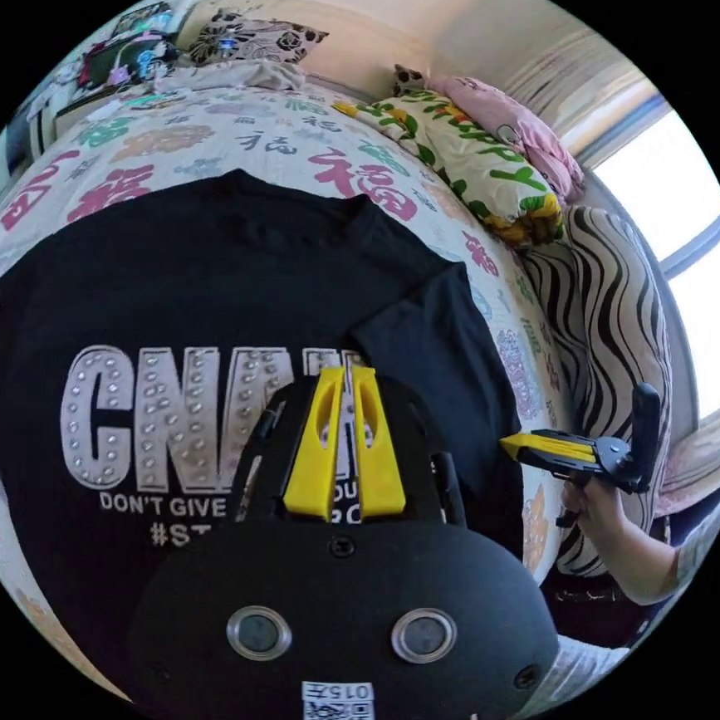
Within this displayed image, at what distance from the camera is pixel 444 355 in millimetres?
263

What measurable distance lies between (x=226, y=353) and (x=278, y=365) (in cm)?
4.3

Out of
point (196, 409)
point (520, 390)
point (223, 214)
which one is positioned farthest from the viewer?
point (520, 390)

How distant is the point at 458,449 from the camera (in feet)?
0.761

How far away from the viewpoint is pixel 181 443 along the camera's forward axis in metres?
0.129

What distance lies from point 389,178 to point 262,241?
393 millimetres

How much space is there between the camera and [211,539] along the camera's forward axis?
42mm

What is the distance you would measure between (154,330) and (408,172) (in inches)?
27.90

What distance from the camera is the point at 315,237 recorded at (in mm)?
242

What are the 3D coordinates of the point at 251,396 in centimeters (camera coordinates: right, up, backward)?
(-8.2, -2.7, -16.3)

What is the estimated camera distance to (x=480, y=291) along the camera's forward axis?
0.417 meters

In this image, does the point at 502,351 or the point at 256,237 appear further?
the point at 502,351

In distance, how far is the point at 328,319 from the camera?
215 mm

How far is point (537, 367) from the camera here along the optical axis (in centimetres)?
48.2

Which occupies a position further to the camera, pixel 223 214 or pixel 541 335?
pixel 541 335

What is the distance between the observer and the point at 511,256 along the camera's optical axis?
2.322 ft

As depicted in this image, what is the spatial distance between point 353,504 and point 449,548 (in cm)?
14.7

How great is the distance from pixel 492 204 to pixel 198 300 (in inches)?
32.38

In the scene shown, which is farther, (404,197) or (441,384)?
(404,197)

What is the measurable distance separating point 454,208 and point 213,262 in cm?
67.7

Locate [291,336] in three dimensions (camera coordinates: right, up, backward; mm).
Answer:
(-59, 20, -193)

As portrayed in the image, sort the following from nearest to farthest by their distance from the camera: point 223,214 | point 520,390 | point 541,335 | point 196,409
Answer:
point 196,409 < point 223,214 < point 520,390 < point 541,335

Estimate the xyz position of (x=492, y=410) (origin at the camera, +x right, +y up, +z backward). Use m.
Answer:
(0.174, -0.065, -0.275)
